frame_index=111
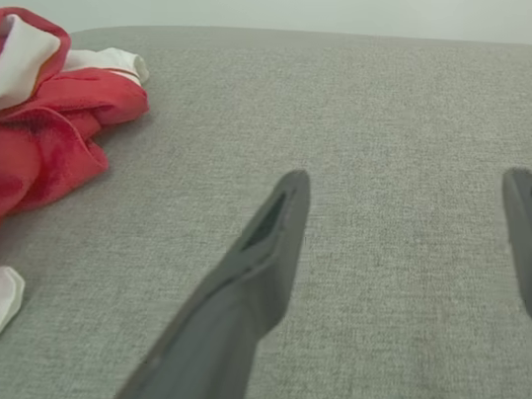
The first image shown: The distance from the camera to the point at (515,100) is 0.299 m.
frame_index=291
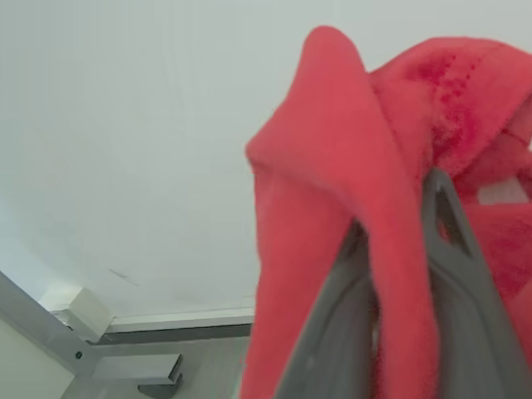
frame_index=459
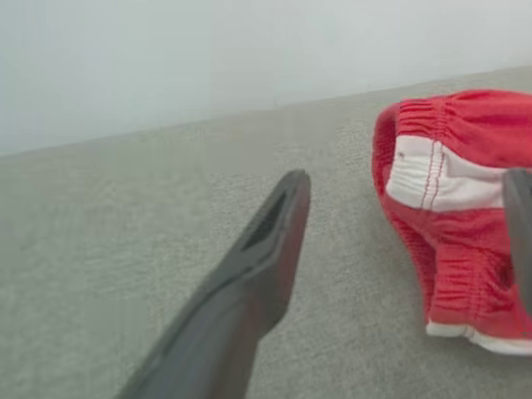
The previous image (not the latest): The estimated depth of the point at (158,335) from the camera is 0.930 m.
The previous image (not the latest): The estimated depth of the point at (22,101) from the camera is 0.702 m.
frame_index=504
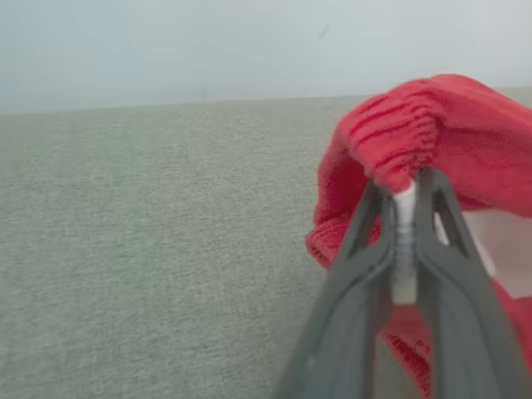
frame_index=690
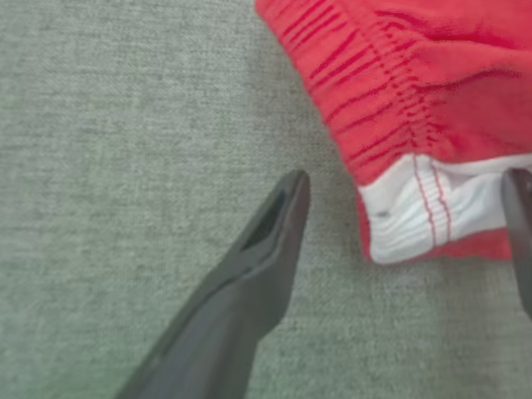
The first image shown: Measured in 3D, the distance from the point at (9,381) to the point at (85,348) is 0.027 m.
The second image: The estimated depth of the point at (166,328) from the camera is 0.916 m.
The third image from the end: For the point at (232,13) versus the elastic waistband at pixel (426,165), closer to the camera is the elastic waistband at pixel (426,165).
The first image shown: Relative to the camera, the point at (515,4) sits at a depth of 0.546 m.
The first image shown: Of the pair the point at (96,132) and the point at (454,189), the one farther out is the point at (96,132).
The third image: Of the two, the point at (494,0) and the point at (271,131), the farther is the point at (494,0).
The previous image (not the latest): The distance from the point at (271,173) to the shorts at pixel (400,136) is 0.193 m.
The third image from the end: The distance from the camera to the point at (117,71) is 0.543 m.
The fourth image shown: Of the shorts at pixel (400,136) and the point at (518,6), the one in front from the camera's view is the shorts at pixel (400,136).
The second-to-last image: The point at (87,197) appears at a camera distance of 0.273 m.
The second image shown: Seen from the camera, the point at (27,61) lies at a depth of 0.658 m.
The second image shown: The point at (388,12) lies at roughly 0.459 m from the camera.
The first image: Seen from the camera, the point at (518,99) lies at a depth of 0.301 m.
